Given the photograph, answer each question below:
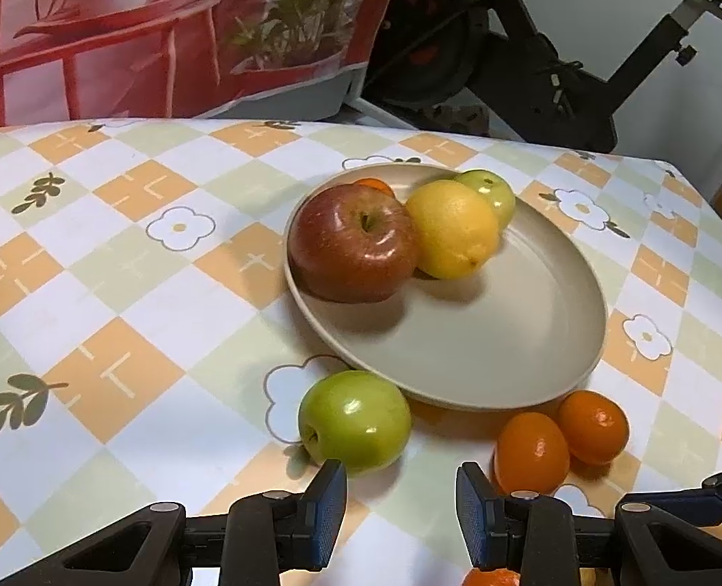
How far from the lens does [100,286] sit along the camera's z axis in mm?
266

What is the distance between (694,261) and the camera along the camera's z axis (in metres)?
0.41

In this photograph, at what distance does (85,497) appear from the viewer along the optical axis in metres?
0.19

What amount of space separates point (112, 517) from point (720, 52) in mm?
1509

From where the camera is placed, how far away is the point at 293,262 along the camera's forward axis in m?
0.27

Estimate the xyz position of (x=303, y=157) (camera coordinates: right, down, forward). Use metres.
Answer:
(-0.045, -0.105, 0.386)

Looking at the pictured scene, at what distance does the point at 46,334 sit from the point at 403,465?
200 millimetres

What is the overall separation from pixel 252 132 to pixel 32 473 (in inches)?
12.06

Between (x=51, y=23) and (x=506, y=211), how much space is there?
2.259 ft

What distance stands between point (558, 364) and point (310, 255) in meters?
0.15

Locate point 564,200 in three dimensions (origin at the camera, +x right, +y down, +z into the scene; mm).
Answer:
(177, -85, 421)

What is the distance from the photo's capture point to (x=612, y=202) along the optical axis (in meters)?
0.44

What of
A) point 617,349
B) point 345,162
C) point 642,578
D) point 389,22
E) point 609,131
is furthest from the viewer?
point 389,22

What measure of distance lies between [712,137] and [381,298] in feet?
4.45

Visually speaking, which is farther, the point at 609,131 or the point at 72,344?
the point at 609,131

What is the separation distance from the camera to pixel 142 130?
383 millimetres

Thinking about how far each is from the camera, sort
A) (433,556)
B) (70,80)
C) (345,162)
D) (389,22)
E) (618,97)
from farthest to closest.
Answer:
1. (389,22)
2. (618,97)
3. (70,80)
4. (345,162)
5. (433,556)

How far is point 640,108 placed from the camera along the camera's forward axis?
122.4 cm

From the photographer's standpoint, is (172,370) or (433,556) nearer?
(433,556)

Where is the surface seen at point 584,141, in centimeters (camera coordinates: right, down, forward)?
(52.9, -38.0, 111.3)

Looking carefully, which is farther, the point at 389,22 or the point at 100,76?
the point at 389,22

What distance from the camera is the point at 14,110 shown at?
23.63 inches

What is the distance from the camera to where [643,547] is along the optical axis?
70 millimetres
